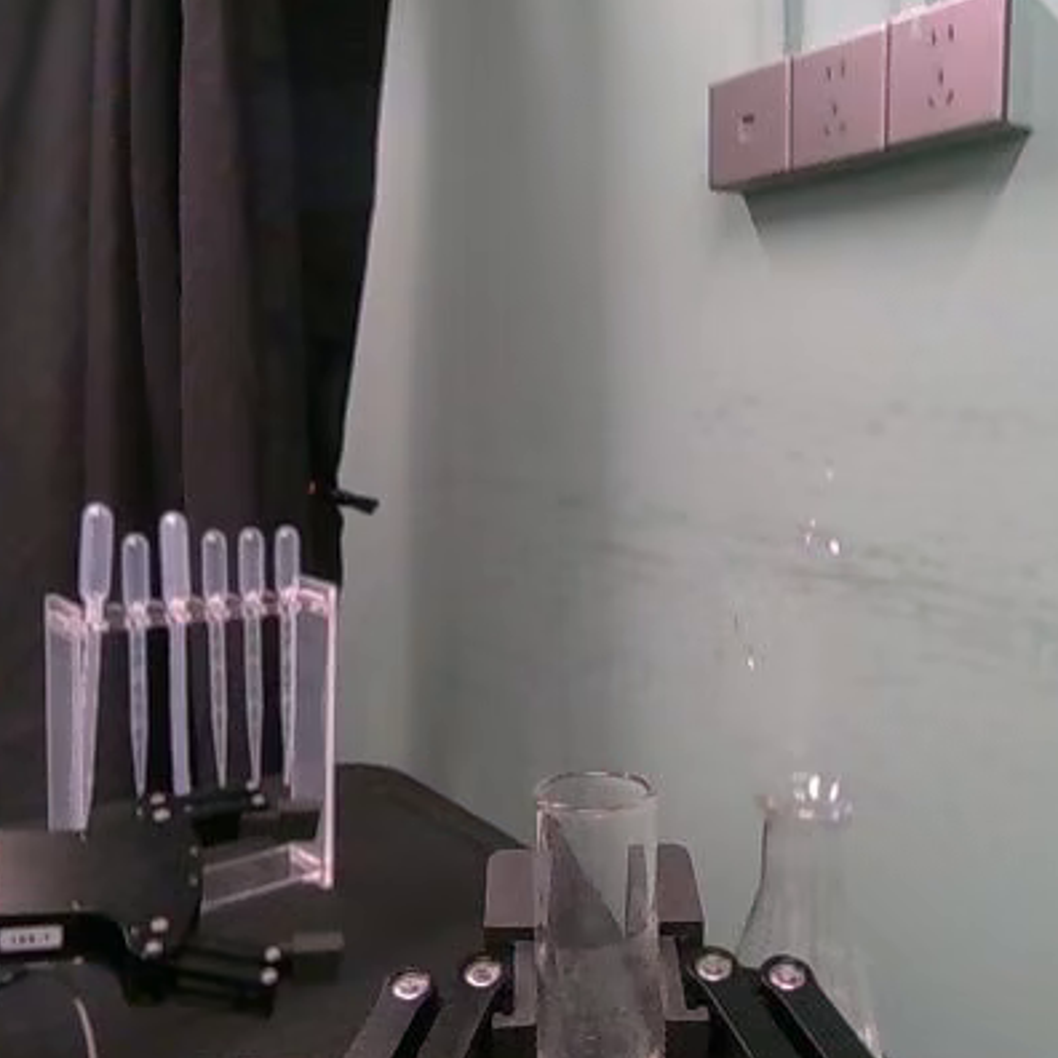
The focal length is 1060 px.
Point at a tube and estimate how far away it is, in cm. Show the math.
Position in the image: (597, 861)
Endpoints: (538, 934), (656, 933)
Span in the image = √((656 - 538)² + (934 - 933)²) = 118 px
Real span ≈ 1.6 cm
Distance from the camera = focal length · real span / span in the image = 1060 · 1.6 / 118 = 14.4 cm
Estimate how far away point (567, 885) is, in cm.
14.4
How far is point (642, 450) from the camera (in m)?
1.03
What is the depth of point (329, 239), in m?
1.23
